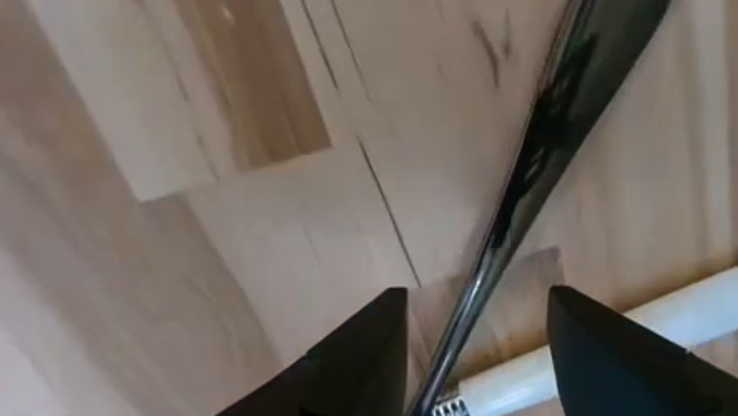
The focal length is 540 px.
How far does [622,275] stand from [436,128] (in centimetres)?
6.0

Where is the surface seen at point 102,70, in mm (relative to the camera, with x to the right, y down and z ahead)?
(-50, -26, 109)

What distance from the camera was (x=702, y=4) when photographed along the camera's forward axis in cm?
10.1

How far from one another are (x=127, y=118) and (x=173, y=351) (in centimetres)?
5.7

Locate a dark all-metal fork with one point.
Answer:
(539, 165)

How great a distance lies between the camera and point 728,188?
0.12 m

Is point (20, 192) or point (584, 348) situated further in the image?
point (20, 192)

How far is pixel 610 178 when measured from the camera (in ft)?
0.38

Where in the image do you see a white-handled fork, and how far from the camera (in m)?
(710, 307), 0.127 m

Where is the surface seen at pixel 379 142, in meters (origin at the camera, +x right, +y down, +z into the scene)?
(0.003, -0.014, 0.114)

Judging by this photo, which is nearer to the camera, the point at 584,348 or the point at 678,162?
the point at 584,348

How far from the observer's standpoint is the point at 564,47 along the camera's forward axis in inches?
4.09

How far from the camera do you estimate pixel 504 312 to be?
131 millimetres

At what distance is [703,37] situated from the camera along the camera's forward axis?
0.10 m

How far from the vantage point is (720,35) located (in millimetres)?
103

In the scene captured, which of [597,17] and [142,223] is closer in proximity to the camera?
[597,17]

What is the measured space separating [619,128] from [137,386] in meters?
0.13

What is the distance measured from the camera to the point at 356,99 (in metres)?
0.11

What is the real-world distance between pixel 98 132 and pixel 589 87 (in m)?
0.10
